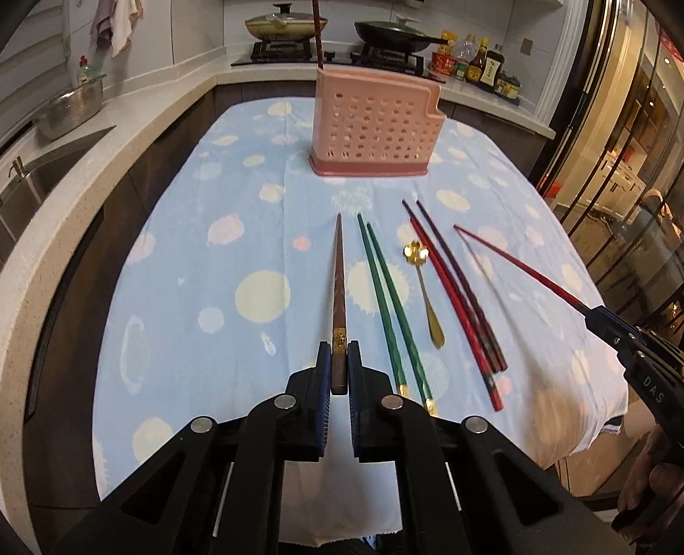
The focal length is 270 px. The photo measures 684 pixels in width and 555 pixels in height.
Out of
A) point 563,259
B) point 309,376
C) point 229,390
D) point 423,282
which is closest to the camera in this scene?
point 309,376

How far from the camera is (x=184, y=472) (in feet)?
0.150

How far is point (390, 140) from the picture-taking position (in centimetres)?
33.5

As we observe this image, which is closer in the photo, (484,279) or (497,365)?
(497,365)

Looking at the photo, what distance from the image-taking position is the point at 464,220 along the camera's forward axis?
34.4 centimetres

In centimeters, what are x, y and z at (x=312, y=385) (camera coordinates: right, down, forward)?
(-1.0, 3.8, 9.1)

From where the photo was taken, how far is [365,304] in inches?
9.70

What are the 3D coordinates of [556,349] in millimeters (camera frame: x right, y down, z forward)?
(251, 84, 238)

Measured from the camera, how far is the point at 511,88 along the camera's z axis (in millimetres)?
857

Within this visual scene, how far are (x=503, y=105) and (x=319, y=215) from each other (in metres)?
1.035

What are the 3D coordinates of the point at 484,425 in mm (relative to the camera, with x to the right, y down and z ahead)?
(41, 42, 62)

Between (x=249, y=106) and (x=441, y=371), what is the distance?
609mm

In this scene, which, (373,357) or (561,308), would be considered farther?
(561,308)

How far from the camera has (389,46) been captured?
76.1 cm

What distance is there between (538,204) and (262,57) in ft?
3.208

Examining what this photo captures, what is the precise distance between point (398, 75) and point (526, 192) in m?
0.347

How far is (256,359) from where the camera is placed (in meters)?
0.202

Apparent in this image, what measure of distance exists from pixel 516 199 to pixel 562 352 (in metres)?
0.304

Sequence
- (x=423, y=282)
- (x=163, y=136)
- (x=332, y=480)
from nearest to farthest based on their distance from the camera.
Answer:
1. (x=332, y=480)
2. (x=423, y=282)
3. (x=163, y=136)

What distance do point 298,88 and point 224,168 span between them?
0.540 metres

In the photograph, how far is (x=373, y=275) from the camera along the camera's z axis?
265mm

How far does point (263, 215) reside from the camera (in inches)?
11.72

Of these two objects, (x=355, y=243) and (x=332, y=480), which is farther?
(x=355, y=243)
